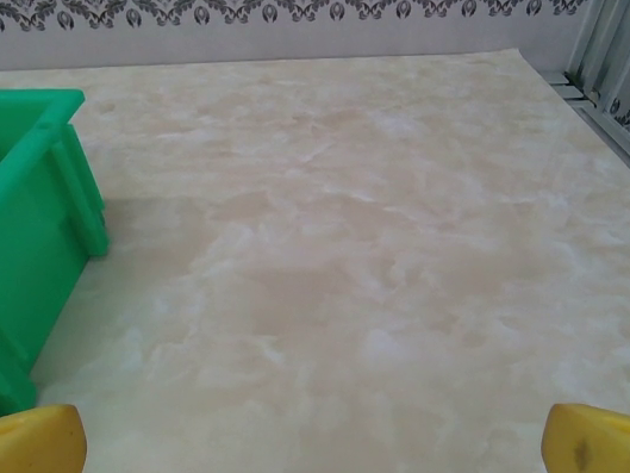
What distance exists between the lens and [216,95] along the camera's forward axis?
39.2 centimetres

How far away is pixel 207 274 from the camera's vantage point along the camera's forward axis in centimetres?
24.2

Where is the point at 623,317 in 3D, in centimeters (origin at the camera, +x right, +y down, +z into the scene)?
(14.6, 3.8, 22.0)

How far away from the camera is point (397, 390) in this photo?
0.193 m

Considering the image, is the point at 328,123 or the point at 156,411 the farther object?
the point at 328,123

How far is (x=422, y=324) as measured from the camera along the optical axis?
0.217m

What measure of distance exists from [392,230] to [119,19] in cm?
32.2

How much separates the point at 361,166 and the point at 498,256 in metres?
0.110

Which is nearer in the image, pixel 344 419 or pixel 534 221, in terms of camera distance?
pixel 344 419

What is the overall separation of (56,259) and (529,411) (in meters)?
0.213

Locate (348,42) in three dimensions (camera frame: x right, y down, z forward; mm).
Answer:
(31, -181, 442)

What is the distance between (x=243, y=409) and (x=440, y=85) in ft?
1.067

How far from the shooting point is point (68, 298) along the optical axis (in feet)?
0.755

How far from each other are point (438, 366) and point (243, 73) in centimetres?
32.5

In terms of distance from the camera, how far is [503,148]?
0.330 m

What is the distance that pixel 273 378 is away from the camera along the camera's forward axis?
0.198 meters

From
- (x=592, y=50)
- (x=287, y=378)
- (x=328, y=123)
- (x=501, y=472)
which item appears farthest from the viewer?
(x=592, y=50)

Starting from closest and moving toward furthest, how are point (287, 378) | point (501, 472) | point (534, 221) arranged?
1. point (501, 472)
2. point (287, 378)
3. point (534, 221)

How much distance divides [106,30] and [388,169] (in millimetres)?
294

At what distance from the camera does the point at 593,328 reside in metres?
0.215

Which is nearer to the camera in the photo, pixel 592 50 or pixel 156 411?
pixel 156 411

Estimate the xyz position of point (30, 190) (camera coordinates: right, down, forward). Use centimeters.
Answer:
(-11.2, -1.8, 18.3)

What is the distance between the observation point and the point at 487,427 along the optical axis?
18.0cm
